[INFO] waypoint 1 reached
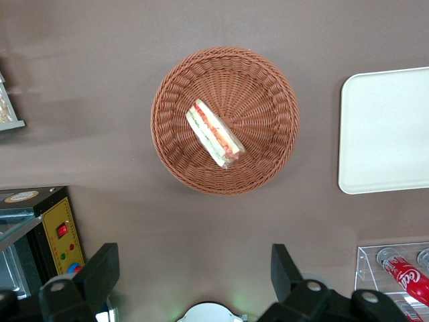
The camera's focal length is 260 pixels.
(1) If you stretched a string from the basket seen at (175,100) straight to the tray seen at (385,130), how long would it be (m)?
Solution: 0.459m
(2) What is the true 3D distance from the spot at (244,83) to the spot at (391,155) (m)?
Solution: 0.369m
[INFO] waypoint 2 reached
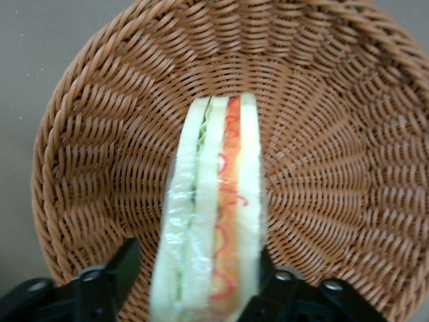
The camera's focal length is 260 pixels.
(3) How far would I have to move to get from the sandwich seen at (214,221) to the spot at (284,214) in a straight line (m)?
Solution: 0.103m
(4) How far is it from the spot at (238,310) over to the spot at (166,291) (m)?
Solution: 0.036m
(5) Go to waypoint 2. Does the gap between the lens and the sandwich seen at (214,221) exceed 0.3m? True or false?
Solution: false
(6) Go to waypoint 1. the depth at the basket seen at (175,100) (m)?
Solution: 0.539m
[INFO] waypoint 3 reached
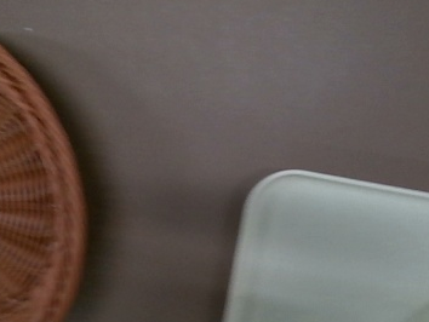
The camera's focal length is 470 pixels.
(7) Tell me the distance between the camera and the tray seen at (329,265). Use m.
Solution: 0.341m
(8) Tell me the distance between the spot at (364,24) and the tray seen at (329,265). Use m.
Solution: 0.168m
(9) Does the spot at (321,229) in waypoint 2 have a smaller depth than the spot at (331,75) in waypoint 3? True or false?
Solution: true
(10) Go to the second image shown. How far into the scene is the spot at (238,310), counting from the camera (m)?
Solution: 0.121m
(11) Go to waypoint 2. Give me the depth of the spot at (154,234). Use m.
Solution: 0.219m
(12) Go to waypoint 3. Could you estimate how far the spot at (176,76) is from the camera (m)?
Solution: 0.346m
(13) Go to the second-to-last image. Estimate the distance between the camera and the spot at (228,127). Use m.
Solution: 0.174m
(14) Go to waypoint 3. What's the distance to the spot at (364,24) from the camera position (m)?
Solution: 0.327m
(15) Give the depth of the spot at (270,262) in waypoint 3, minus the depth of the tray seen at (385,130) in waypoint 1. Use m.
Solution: -0.219m
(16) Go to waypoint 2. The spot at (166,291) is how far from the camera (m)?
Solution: 0.125m
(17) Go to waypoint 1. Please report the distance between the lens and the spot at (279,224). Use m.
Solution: 0.634m
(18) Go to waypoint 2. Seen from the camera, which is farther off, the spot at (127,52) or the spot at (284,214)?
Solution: the spot at (284,214)
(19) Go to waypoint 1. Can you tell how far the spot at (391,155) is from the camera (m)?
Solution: 0.580m
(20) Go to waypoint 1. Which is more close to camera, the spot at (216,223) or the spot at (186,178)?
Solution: the spot at (186,178)
